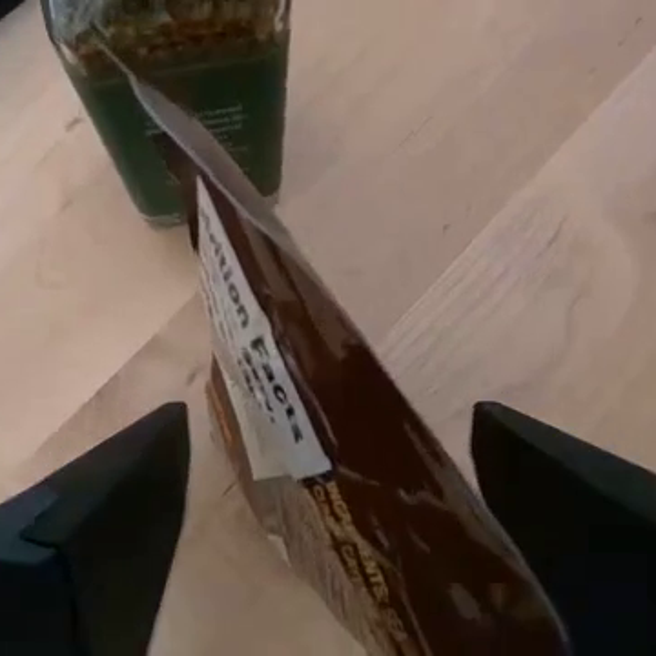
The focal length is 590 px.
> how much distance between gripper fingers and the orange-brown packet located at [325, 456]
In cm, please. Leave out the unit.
5.6
